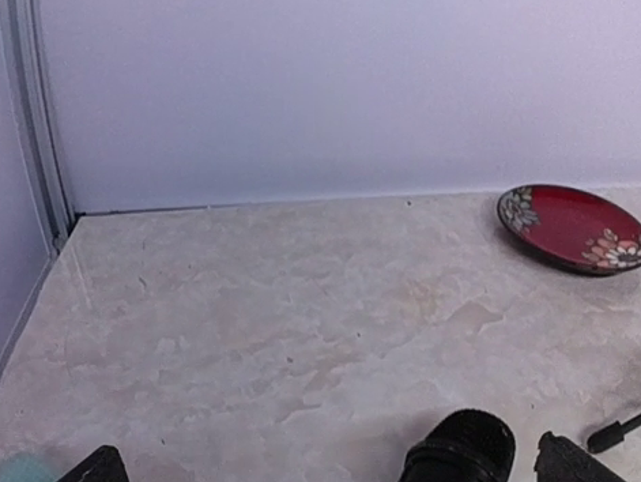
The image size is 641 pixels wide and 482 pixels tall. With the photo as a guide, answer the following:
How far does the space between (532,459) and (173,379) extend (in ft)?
0.701

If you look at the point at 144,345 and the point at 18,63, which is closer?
the point at 144,345

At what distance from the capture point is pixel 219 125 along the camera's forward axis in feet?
1.517

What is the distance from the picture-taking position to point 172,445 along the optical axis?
23.5cm

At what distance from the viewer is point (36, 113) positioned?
397 mm

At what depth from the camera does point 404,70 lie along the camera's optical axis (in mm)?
458

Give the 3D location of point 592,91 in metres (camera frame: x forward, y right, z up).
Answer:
(0.494, 0.326, 0.178)

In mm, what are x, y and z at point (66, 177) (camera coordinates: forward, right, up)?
(456, -268, 66)

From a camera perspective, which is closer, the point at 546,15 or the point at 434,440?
the point at 434,440

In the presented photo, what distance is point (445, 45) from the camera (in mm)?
449

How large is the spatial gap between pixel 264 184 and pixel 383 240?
0.500 feet

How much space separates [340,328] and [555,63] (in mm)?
390

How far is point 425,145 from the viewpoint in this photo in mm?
504

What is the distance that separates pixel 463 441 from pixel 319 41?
374 millimetres

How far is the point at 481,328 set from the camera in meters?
0.317

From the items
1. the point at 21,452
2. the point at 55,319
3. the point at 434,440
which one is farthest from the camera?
the point at 55,319

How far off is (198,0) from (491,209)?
1.157ft

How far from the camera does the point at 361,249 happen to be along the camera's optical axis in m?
0.404

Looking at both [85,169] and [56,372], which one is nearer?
[56,372]

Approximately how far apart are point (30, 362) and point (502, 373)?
1.023ft

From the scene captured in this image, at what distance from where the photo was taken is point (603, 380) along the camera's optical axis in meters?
0.270

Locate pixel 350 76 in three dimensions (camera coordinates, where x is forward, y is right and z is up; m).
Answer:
(0.455, 0.029, 0.161)

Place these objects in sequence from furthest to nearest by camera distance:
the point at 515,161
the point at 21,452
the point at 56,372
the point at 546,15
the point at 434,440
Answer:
the point at 515,161 → the point at 546,15 → the point at 56,372 → the point at 21,452 → the point at 434,440
